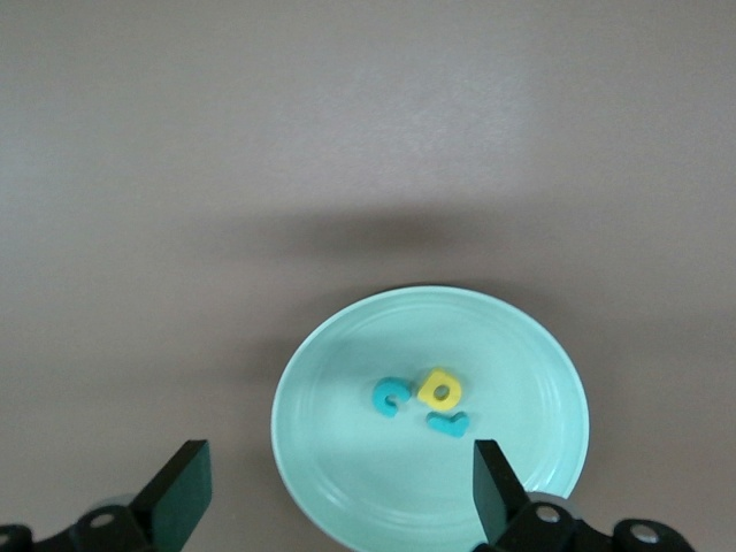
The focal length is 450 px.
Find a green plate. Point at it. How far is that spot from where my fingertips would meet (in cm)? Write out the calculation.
Where the fingertips would meet: at (343, 449), depth ≈ 16.4 cm
Green plate: at (345, 461), depth ≈ 30.7 cm
Ahead = object depth - fingertip depth = 30.7 - 16.4 = 14.3 cm
Right of the fingertips ≈ -0.8 cm
Down from the fingertips ≈ 6.3 cm
Total distance = sqrt(ahead^2 + right^2 + down^2) = sqrt(14.3^2 + (-0.8)^2 + 6.3^2) = 15.6 cm
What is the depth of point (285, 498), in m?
0.326
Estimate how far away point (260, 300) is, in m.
0.293
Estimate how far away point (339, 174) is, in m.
0.273
